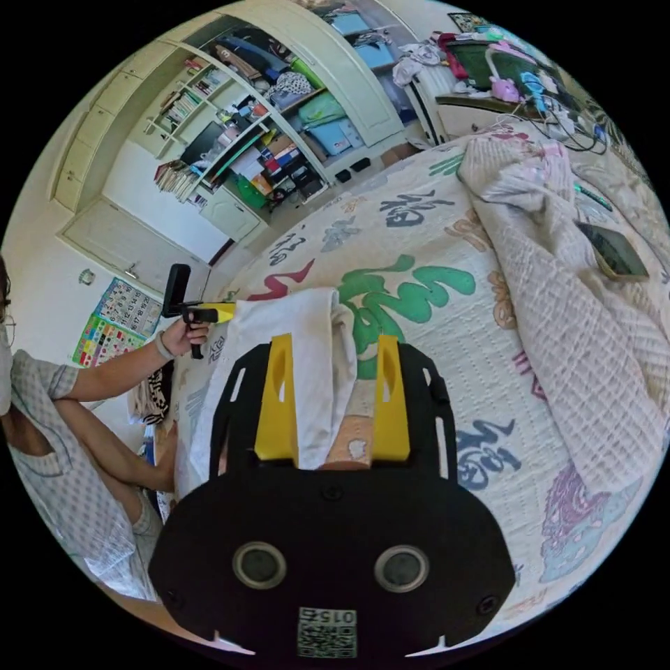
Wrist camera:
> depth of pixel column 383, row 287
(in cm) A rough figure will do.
Depth: 22 cm.
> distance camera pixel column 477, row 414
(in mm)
136 mm.
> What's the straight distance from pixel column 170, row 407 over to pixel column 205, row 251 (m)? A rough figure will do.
About 2.81 m.
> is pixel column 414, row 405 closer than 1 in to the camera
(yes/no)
no
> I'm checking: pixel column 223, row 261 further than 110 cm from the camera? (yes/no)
yes
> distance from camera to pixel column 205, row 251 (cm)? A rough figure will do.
It's roughly 241 cm from the lens.
